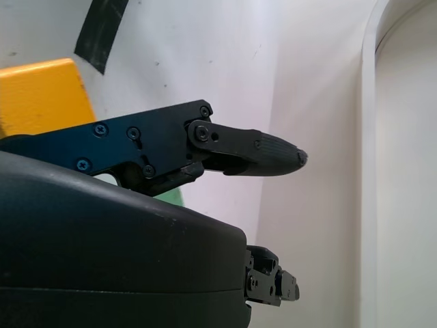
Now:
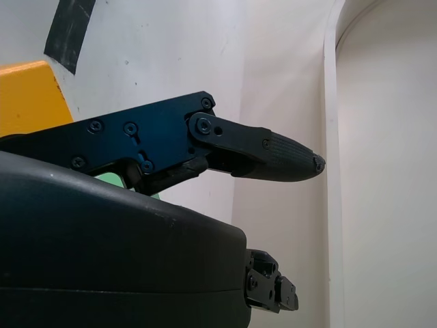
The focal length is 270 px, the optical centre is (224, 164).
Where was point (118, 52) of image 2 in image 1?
[149, 53]
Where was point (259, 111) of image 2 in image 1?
[290, 115]
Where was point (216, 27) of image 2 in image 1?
[249, 29]
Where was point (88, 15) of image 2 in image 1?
[120, 15]
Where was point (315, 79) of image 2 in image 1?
[352, 84]
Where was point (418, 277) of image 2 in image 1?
out of view
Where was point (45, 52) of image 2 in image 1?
[75, 52]
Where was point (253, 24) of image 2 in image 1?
[288, 27]
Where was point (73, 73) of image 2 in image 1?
[102, 73]
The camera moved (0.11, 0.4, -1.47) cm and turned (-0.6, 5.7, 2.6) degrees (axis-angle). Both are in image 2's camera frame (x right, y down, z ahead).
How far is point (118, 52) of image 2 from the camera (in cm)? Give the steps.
Match in image 1: (149, 53)
Lens distortion: small
With the camera's turn undone = (149, 53) rotated by (0.6, -5.7, -2.6) degrees = (113, 50)
Disparity in x = 113 - 118 = -5 px, too small to triangulate
Depth ≈ 27.6 cm
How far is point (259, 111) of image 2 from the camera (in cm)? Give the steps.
Match in image 1: (290, 115)
Lens distortion: small
With the camera's turn undone = (290, 115) rotated by (0.6, -5.7, -2.6) degrees = (260, 111)
Disparity in x = 260 - 259 = 1 px, too small to triangulate
Depth ≈ 95.1 cm
